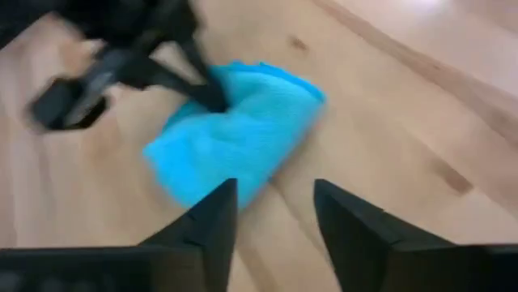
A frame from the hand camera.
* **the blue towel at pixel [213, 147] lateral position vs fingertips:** left: 4.1 centimetres
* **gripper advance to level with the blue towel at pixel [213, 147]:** 7.4 centimetres
